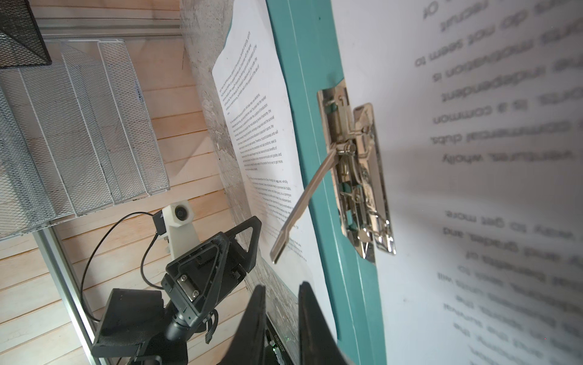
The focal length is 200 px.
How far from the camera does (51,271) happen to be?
1.591ft

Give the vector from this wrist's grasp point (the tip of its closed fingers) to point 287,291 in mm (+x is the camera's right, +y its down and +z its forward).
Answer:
(15, 104, 205)

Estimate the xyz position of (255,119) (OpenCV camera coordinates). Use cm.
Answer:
(-2.4, -6.2, 22.4)

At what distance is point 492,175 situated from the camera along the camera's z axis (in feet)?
0.201

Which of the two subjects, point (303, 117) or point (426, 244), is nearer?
point (426, 244)

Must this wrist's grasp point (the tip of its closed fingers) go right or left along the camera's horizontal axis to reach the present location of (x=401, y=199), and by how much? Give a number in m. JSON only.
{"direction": "right", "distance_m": 0.056}

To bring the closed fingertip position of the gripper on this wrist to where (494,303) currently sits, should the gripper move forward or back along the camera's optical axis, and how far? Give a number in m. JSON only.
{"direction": "back", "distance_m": 0.025}

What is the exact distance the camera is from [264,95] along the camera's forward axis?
0.190m

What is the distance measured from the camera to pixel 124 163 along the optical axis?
21.32 inches

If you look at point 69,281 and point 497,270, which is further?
point 69,281

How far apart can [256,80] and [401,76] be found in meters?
0.146

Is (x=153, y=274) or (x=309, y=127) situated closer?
(x=309, y=127)

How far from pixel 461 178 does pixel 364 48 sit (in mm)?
61

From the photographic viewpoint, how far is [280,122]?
6.87 inches

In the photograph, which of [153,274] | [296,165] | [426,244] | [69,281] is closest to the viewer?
[426,244]

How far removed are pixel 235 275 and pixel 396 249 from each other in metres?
0.223

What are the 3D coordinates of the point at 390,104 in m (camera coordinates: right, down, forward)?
(0.046, -0.029, 0.084)

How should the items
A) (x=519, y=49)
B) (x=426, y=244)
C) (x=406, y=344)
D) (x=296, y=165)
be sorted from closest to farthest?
(x=519, y=49), (x=426, y=244), (x=406, y=344), (x=296, y=165)

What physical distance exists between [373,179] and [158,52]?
68.8 centimetres

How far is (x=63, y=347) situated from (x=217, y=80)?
0.759 meters

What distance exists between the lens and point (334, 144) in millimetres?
116

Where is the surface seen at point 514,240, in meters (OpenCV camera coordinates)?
(0.071, 0.017, 0.061)

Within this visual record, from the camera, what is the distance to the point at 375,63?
0.085 meters

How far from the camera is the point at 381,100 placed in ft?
0.283

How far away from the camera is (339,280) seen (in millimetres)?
155

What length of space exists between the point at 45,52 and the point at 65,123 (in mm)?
174

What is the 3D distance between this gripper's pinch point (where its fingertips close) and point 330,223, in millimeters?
68
